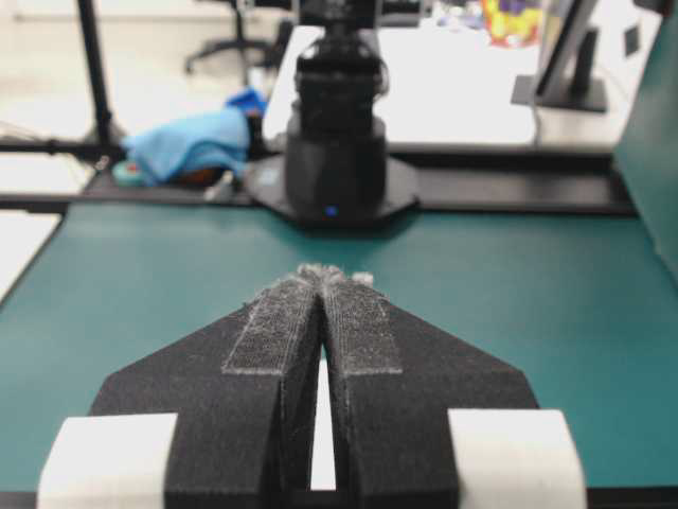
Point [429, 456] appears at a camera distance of 0.083 m.
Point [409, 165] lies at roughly 0.879 m from the camera.
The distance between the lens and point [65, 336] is 0.618 m.
